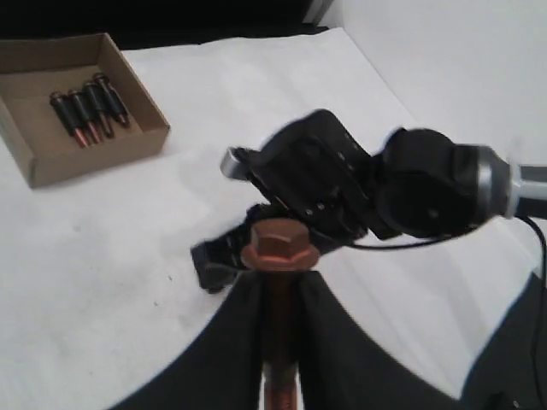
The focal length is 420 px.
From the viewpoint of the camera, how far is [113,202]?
0.460m

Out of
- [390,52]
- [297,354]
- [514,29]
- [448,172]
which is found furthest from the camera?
[390,52]

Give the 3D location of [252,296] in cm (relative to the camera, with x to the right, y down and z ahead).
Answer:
(-0.5, 2.6, 9.8)

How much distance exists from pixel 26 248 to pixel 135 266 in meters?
0.098

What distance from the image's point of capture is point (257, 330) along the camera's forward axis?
0.093 metres

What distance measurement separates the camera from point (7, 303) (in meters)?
0.365

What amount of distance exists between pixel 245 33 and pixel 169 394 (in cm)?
76.5

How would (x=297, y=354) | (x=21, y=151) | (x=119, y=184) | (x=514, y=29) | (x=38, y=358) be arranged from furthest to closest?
1. (x=514, y=29)
2. (x=119, y=184)
3. (x=21, y=151)
4. (x=38, y=358)
5. (x=297, y=354)

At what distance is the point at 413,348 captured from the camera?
54.2 centimetres

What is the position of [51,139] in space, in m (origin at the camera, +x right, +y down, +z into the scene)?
(-0.241, -0.051, 0.462)

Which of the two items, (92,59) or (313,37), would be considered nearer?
(92,59)

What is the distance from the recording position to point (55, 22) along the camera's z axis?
551mm

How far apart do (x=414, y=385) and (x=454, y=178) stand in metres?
0.244

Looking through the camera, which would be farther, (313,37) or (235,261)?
(313,37)

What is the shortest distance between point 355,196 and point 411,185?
43mm

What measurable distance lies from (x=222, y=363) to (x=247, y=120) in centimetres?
57.3

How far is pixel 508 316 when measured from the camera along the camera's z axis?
0.664 m

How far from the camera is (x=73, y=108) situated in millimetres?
481

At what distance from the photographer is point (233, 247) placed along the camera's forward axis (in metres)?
0.379

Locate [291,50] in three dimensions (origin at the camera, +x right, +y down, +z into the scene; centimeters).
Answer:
(3.2, -25.4, 78.9)

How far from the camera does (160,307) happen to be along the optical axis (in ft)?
1.384

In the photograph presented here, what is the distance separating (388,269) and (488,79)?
386mm

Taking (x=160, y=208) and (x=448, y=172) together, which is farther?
(x=160, y=208)
